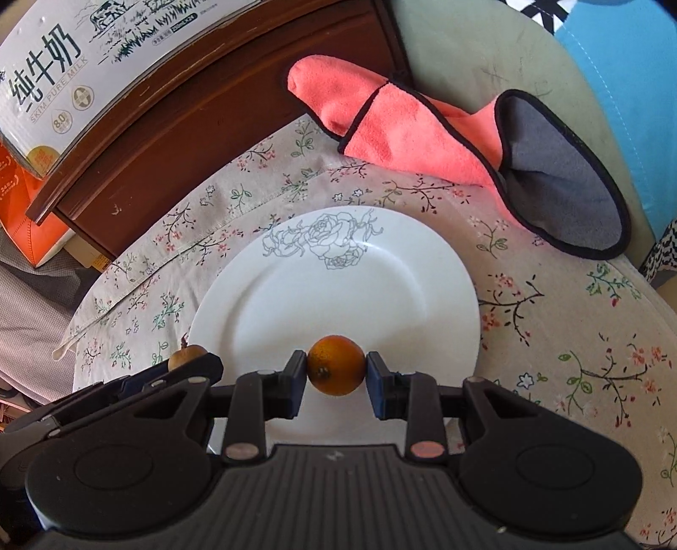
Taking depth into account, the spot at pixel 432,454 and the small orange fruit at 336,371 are eight centimetres apart.
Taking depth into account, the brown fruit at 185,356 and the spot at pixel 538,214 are twenty-five centimetres apart.
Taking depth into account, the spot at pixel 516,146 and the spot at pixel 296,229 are nineteen centimetres apart.
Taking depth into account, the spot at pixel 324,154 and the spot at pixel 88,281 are fifty-three centimetres apart.
